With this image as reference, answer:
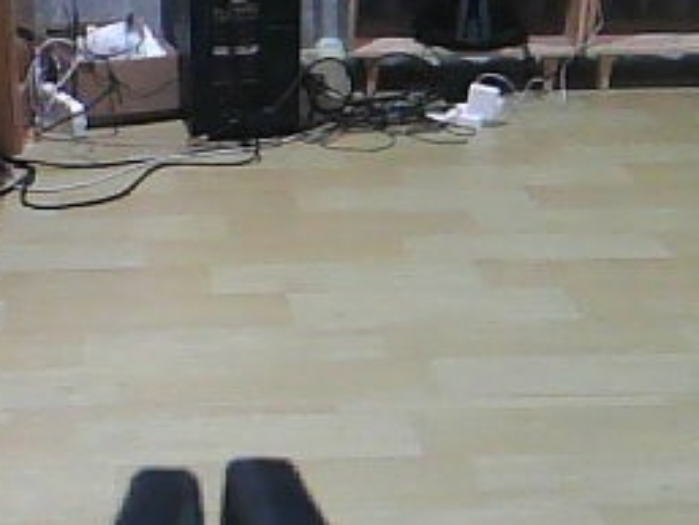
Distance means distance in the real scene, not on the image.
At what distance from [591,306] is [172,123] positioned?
1237 millimetres

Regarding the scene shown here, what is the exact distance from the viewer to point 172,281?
2386 millimetres

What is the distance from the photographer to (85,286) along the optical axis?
2020mm

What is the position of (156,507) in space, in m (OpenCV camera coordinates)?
(-0.013, 0.016, 0.088)

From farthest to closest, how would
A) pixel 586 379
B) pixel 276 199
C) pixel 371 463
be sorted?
pixel 276 199
pixel 586 379
pixel 371 463

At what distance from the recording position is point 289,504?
0.11m

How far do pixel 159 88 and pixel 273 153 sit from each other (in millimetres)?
357

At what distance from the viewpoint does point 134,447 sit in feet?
5.29

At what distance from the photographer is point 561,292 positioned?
7.922 ft

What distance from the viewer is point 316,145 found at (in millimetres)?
3100

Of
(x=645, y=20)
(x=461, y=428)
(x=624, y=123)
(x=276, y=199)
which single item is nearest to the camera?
(x=461, y=428)

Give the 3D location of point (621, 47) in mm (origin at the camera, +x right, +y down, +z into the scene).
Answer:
(684, -546, 3494)

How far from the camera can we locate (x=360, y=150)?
10.066 ft

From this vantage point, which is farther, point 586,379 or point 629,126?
point 629,126

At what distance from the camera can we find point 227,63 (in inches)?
118.99

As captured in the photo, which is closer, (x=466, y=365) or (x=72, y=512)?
(x=72, y=512)

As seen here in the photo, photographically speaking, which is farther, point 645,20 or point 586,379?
point 645,20

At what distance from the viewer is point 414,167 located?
2.98 meters

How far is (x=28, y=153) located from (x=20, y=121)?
0.250ft

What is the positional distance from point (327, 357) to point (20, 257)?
0.52m

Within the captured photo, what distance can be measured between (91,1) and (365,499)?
2.42 meters

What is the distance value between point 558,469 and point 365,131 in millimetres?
1455

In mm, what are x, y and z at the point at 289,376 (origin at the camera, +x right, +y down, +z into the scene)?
(-90, 172, 2025)
